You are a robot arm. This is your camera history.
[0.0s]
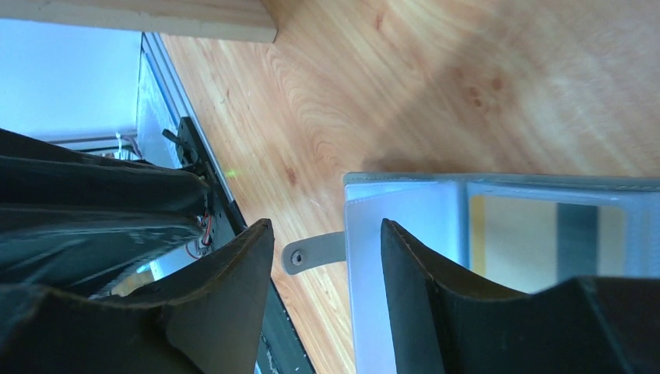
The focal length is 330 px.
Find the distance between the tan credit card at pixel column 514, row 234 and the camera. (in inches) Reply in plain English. Estimated at 5.6 in.
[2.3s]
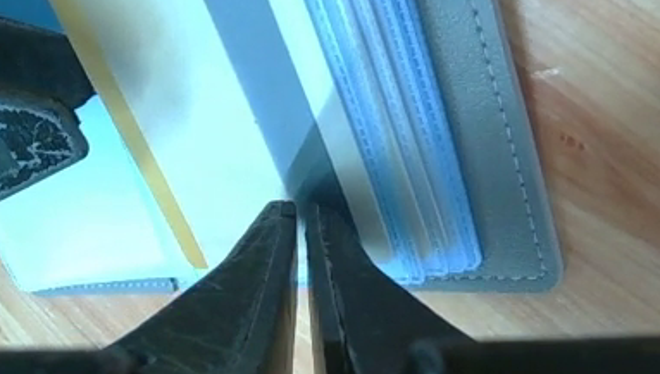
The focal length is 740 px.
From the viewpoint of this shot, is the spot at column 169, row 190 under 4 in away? No
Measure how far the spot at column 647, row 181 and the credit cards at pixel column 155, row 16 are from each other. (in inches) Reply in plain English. Somewhere around 3.7 in.
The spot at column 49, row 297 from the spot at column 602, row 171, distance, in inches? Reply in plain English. ~7.1 in
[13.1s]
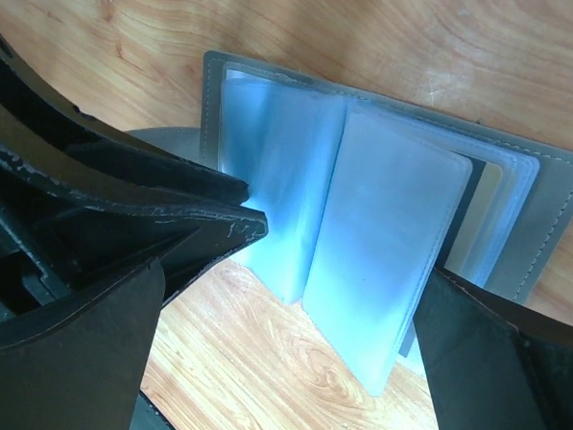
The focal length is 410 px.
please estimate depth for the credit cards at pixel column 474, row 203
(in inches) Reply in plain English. Its depth is about 5.4 in.
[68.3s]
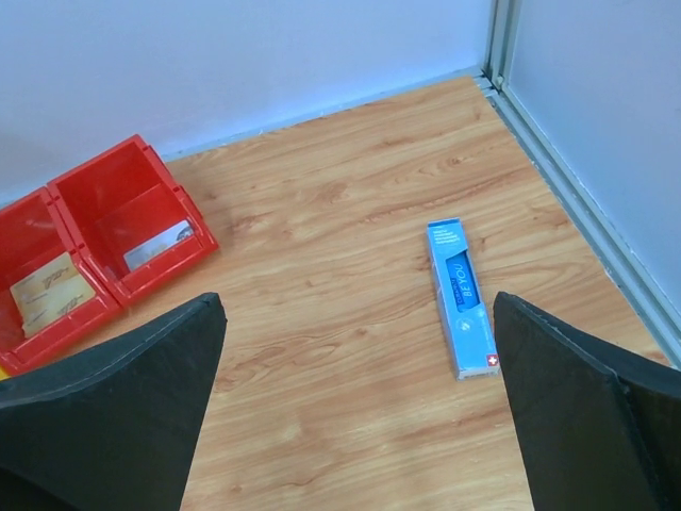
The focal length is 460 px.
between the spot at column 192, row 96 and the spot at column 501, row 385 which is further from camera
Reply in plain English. Looks like the spot at column 192, row 96.
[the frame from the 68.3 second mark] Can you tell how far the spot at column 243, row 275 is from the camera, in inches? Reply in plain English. Close to 20.8 in.
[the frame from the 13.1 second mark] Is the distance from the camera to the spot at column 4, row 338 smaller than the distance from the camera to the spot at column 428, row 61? Yes
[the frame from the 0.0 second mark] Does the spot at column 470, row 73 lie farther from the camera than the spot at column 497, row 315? Yes
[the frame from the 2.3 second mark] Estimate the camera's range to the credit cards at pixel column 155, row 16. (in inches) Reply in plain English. Roughly 5.5 in.
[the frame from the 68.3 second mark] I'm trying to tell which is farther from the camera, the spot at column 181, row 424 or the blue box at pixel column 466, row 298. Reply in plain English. Probably the blue box at pixel column 466, row 298.
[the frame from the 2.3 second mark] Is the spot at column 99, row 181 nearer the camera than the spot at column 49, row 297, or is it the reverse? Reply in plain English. The spot at column 99, row 181 sits closer.
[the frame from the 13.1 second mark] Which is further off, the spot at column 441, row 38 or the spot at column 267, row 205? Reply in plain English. The farther one is the spot at column 267, row 205.
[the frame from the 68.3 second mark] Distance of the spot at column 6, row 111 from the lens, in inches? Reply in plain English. Roughly 22.4 in from the viewpoint.
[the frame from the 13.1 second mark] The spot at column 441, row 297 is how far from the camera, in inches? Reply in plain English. The camera is 4.5 in from the spot at column 441, row 297.
